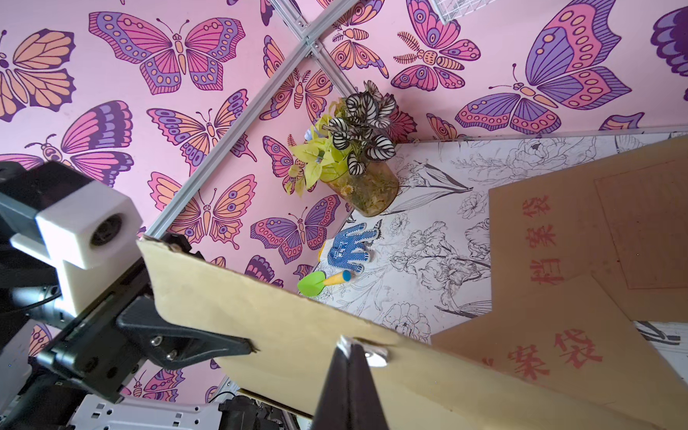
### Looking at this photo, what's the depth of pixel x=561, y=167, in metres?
Approximately 0.448 m

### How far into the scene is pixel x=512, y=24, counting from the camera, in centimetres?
Approximately 41.4 cm

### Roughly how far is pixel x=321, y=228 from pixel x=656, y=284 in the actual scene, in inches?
Approximately 28.4 in

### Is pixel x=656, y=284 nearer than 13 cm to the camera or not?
No

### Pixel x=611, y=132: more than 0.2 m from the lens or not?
Yes

